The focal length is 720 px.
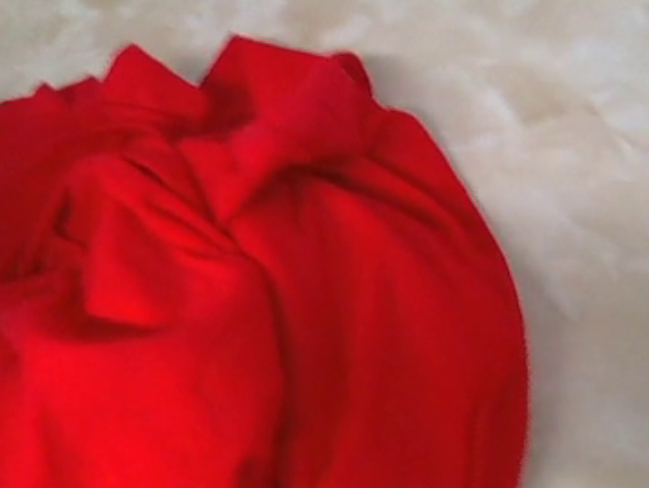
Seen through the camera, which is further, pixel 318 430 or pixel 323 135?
pixel 323 135

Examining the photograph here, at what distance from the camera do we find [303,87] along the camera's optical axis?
265mm

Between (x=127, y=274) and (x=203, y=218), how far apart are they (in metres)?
0.029

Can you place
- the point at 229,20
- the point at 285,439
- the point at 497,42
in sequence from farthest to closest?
1. the point at 229,20
2. the point at 497,42
3. the point at 285,439

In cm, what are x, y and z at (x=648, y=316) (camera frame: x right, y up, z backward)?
(11.9, -2.7, -25.5)

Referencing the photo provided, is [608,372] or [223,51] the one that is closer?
[608,372]

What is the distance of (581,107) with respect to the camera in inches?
12.03

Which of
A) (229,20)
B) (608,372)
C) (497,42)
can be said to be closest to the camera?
(608,372)

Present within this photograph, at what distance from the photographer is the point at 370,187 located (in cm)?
26.3

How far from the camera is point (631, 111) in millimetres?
298

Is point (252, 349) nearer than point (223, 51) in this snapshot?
Yes

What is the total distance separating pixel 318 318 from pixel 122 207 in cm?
6.8

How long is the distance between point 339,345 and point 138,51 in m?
0.188

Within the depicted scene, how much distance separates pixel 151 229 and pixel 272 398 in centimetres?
6.6

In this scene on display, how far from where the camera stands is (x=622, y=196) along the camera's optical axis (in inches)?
11.06

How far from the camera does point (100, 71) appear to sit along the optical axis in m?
0.395

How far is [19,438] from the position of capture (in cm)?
18.4

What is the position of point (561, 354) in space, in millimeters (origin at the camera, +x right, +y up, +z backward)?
(87, -41, -257)

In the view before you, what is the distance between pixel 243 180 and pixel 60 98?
7.21 inches

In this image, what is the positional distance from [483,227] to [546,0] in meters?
0.135

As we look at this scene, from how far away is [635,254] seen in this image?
26.8 cm

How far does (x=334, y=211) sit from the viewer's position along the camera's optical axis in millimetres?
236

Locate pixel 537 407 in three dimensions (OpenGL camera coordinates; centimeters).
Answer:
(7.7, -5.9, -25.0)
